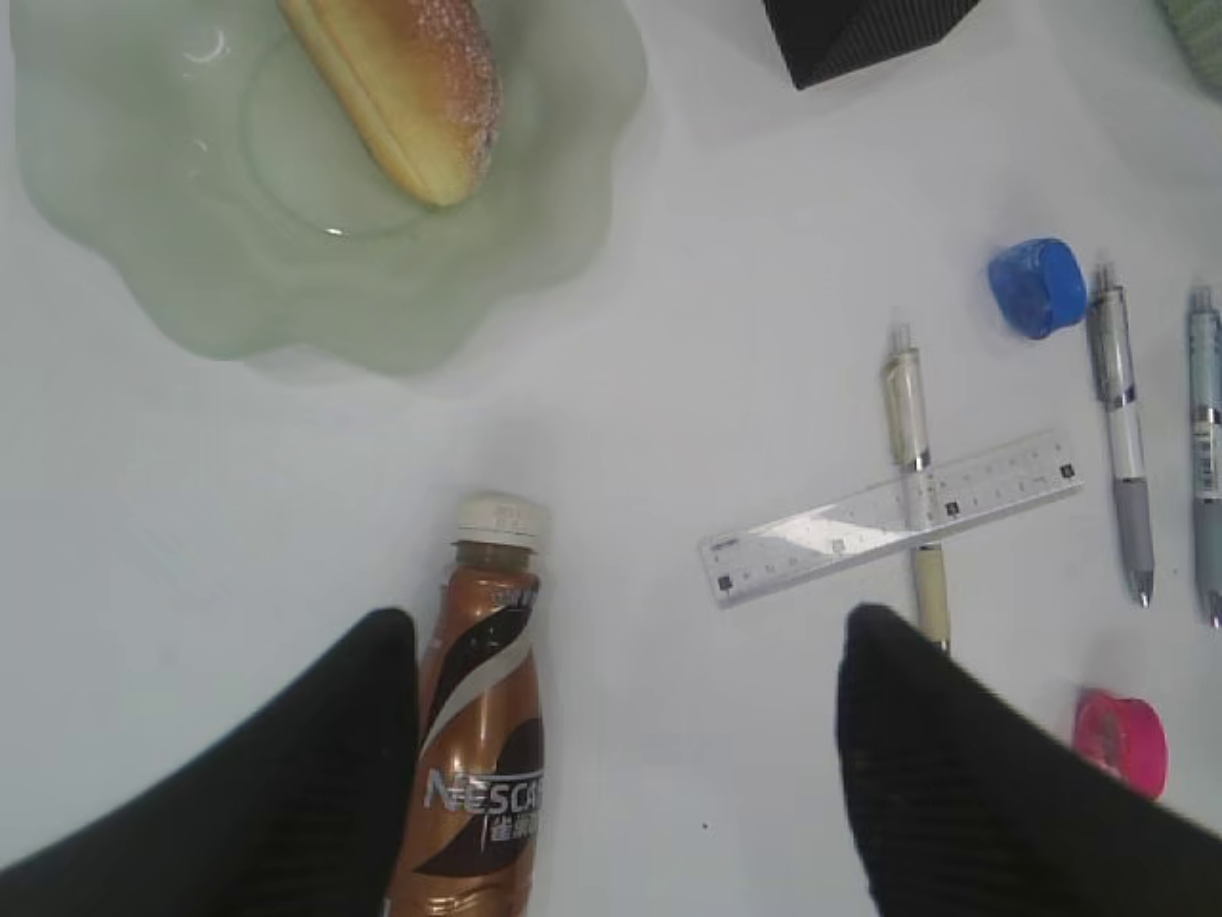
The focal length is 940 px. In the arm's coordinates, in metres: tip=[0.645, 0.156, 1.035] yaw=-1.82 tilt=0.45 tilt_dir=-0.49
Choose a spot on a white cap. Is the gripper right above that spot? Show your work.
White cap: at (489, 516)
Where the gripper would land: (548, 546)
Error right in the picture ~ -0.023 m
Error up in the picture ~ 0.013 m
Picture right, in the arm's axes = (cos(yaw), sin(yaw)) = (cos(-1.82), sin(-1.82)) = (-0.247, -0.969)
Picture up, in the arm's axes = (-sin(yaw), cos(yaw)) = (0.969, -0.247)
Move = error right * picture right + error up * picture up = -0.023 * (-0.247, -0.969) + 0.013 * (0.969, -0.247) = (0.018, 0.019) m
Goal = tip + move = (0.645, 0.156) + (0.018, 0.019) = (0.663, 0.175) m
Length of the move = sqrt(0.018**2 + 0.019**2) = 0.026 m
Lined up (within 0.02 m)? 0.026 >= 0.02, so no
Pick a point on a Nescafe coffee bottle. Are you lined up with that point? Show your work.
Nescafe coffee bottle: at (478, 797)
Where the gripper would land: (548, 546)
Error right in the picture ~ -0.025 m
Error up in the picture ~ -0.082 m
Picture right, in the arm's axes = (cos(yaw), sin(yaw)) = (cos(-1.82), sin(-1.82)) = (-0.247, -0.969)
Picture up, in the arm's axes = (-sin(yaw), cos(yaw)) = (0.969, -0.247)
Move = error right * picture right + error up * picture up = -0.025 * (-0.247, -0.969) + (-0.082) * (0.969, -0.247) = (-0.073, 0.044) m
Goal = tip + move = (0.645, 0.156) + (-0.073, 0.044) = (0.572, 0.200) m
Length of the move = sqrt((-0.073)**2 + 0.044**2) = 0.085 m
Lined up (within 0.02 m)? 0.085 >= 0.02, so no
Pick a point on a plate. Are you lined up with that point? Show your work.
Plate: at (188, 148)
Where the gripper would land: (548, 546)
Error right in the picture ~ -0.142 m
Error up in the picture ~ 0.155 m
Picture right, in the arm's axes = (cos(yaw), sin(yaw)) = (cos(-1.82), sin(-1.82)) = (-0.247, -0.969)
Picture up, in the arm's axes = (-sin(yaw), cos(yaw)) = (0.969, -0.247)
Move = error right * picture right + error up * picture up = -0.142 * (-0.247, -0.969) + 0.155 * (0.969, -0.247) = (0.185, 0.099) m
Goal = tip + move = (0.645, 0.156) + (0.185, 0.099) = (0.830, 0.255) m
Length of the move = sqrt(0.185**2 + 0.099**2) = 0.210 m
Lined up (within 0.02 m)? 0.210 >= 0.02, so no
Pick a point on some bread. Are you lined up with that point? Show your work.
Bread: at (409, 67)
Where the gripper would land: (548, 546)
Error right in the picture ~ -0.052 m
Error up in the picture ~ 0.171 m
Picture right, in the arm's axes = (cos(yaw), sin(yaw)) = (cos(-1.82), sin(-1.82)) = (-0.247, -0.969)
Picture up, in the arm's axes = (-sin(yaw), cos(yaw)) = (0.969, -0.247)
Move = error right * picture right + error up * picture up = -0.052 * (-0.247, -0.969) + 0.171 * (0.969, -0.247) = (0.179, 0.008) m
Goal = tip + move = (0.645, 0.156) + (0.179, 0.008) = (0.824, 0.164) m
Length of the move = sqrt(0.179**2 + 0.008**2) = 0.179 m
Lined up (within 0.02 m)? 0.179 >= 0.02, so no
